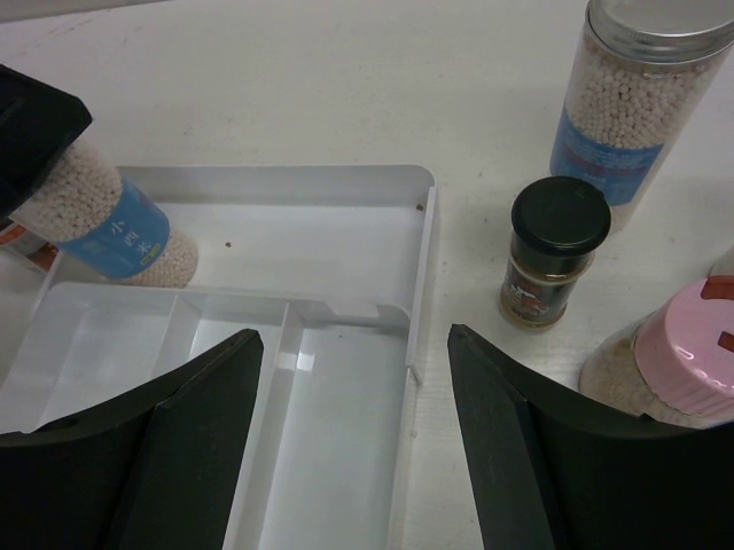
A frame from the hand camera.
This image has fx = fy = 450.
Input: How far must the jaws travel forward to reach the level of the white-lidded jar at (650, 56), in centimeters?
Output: roughly 10.0 cm
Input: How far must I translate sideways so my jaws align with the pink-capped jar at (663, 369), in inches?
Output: 4.6 in right
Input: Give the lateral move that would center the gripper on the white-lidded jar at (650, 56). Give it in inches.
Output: 4.6 in right
